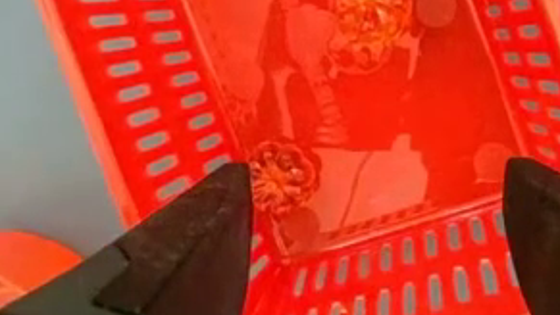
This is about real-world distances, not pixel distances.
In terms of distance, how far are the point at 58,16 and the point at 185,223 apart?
94 mm

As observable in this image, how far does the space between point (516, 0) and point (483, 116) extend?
0.052m

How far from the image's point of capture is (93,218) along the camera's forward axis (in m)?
0.230

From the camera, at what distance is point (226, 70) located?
204 mm

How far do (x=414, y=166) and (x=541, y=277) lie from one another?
10.4 cm

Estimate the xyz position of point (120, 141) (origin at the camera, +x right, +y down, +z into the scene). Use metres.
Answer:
(-0.040, -0.004, 0.162)

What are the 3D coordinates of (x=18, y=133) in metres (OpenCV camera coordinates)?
(-0.094, -0.009, 0.231)

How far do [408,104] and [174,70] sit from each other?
0.239 feet

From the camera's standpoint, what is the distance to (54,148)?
0.228 meters

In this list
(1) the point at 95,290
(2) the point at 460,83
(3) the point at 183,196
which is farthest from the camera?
(2) the point at 460,83

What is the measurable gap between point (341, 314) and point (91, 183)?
104 mm

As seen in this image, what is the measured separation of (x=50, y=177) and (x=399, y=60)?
13.1 cm

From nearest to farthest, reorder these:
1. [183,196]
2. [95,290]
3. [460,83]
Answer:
[95,290] < [183,196] < [460,83]

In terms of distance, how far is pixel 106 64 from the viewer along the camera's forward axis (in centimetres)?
16.5

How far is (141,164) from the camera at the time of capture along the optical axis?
6.55 inches

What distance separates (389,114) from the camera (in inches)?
7.63

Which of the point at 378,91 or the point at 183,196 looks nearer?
the point at 183,196

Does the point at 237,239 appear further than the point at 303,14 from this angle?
No

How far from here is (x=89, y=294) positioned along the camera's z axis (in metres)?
0.066

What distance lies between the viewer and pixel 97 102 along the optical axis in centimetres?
15.8

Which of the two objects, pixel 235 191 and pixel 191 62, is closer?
pixel 235 191

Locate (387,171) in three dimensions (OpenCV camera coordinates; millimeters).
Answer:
(34, 4, 198)

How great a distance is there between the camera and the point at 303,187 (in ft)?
0.668
